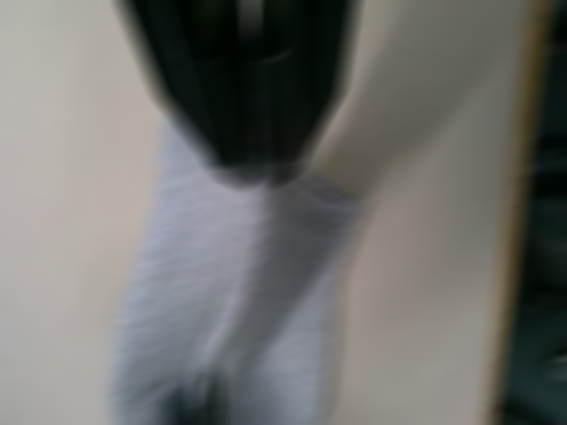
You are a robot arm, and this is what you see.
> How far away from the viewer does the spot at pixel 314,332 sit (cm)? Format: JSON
{"estimate_cm": 16.9}
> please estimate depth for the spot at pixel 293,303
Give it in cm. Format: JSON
{"estimate_cm": 16.1}
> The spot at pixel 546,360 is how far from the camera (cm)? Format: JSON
{"estimate_cm": 90.0}
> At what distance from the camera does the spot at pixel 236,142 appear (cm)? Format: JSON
{"estimate_cm": 7.1}
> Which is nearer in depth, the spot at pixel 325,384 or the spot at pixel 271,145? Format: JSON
{"estimate": "spot at pixel 271,145"}
